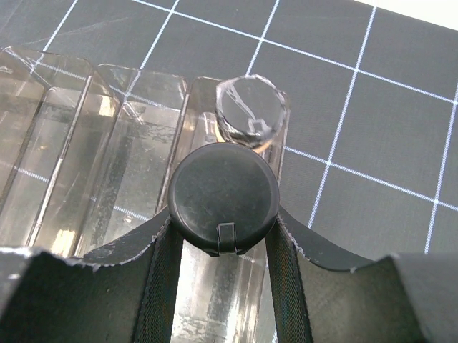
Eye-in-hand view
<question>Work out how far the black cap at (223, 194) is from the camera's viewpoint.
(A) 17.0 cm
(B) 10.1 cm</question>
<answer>B</answer>
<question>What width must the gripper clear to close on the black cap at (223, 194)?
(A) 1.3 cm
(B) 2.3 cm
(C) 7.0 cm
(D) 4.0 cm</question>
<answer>D</answer>
